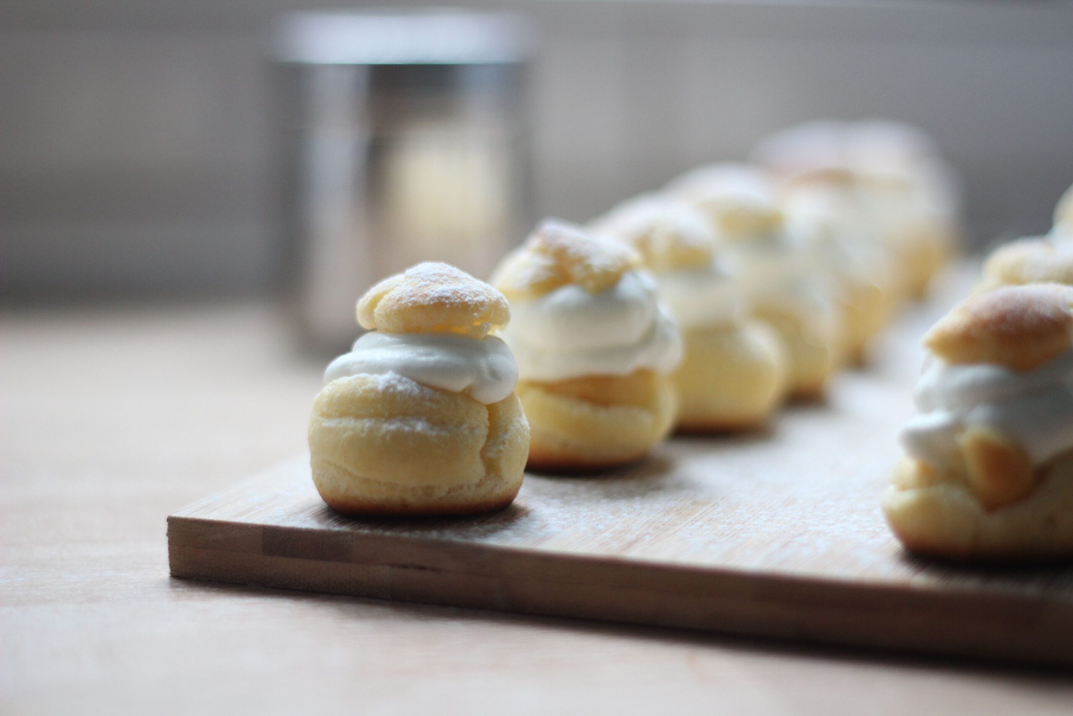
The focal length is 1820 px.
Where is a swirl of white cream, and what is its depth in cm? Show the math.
Position in the image: (434, 363)
Edges: (333, 361), (517, 371)
Size in the image = sqrt((517 - 333)^2 + (371 - 361)^2) = 184 px
Actual size ≈ 4.5 cm
Distance = focal length * actual size / size in the image = 1820 * 4.5 / 184 = 44.5 cm
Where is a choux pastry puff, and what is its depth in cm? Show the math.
Position in the image: (421, 402)
Edges: (395, 514), (453, 267)
Size in the image = sqrt((453 - 395)^2 + (514 - 267)^2) = 254 px
Actual size ≈ 6.1 cm
Distance = focal length * actual size / size in the image = 1820 * 6.1 / 254 = 43.7 cm
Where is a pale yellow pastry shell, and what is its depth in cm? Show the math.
Position in the image: (414, 448)
Edges: (309, 439), (526, 456)
Size in the image = sqrt((526 - 309)^2 + (456 - 439)^2) = 218 px
Actual size ≈ 5.2 cm
Distance = focal length * actual size / size in the image = 1820 * 5.2 / 218 = 43.4 cm
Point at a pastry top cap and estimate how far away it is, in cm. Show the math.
Position in the image: (432, 303)
Edges: (357, 302), (506, 304)
Size in the image = sqrt((506 - 357)^2 + (304 - 302)^2) = 149 px
Actual size ≈ 3.7 cm
Distance = focal length * actual size / size in the image = 1820 * 3.7 / 149 = 45.2 cm
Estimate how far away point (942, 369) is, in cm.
41.7
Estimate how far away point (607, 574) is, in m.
0.412
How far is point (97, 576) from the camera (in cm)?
43.8
